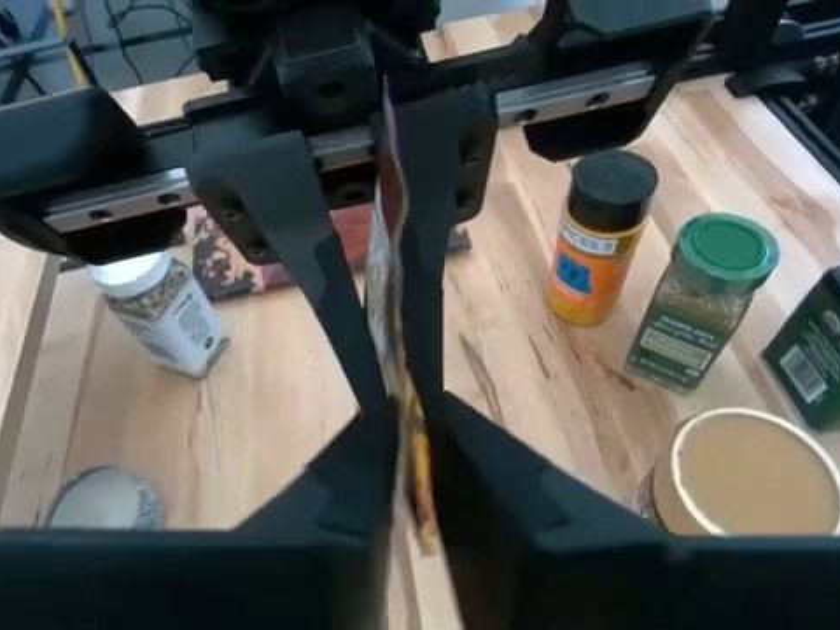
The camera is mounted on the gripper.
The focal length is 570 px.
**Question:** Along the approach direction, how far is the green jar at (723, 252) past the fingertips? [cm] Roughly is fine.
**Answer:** 17 cm forward.

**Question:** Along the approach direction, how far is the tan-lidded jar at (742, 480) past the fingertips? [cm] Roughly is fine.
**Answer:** 8 cm forward.

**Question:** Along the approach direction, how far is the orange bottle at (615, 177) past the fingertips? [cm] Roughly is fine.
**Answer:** 21 cm forward.

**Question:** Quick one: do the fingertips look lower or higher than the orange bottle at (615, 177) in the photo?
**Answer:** In the photo, the fingertips appear lower than the orange bottle at (615, 177).

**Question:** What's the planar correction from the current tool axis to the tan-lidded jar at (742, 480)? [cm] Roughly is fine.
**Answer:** Move the gripper 13 cm right and 7 cm down.

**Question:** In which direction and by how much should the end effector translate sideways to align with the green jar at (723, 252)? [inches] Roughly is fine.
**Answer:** 6 in right.

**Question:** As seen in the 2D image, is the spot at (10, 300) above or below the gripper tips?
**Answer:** The spot at (10, 300) appears above the gripper tips in the 2D image.

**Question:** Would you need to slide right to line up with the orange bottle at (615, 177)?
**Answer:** yes

